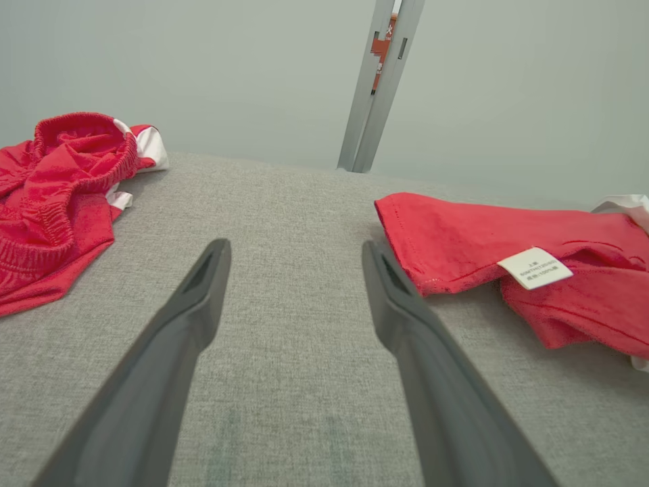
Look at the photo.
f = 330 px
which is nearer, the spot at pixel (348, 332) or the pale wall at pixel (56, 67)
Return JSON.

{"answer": "spot at pixel (348, 332)"}

